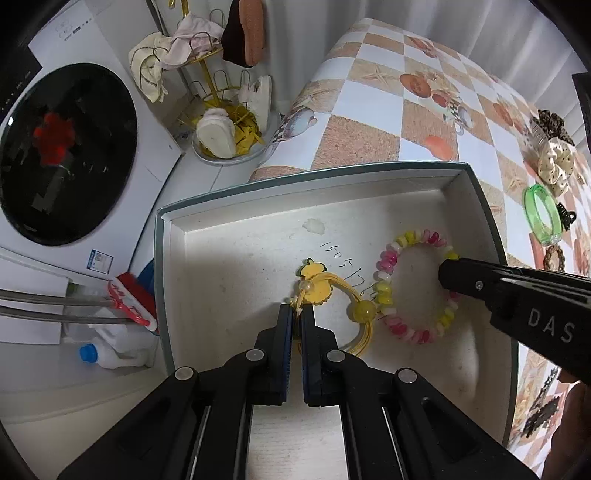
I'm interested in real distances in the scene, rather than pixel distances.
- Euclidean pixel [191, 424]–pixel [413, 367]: 0.129 m
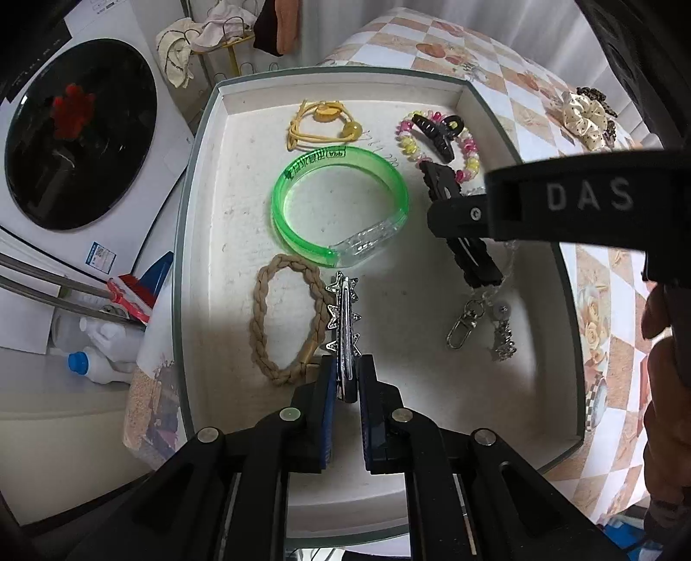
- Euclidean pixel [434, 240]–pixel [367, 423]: 0.114 m
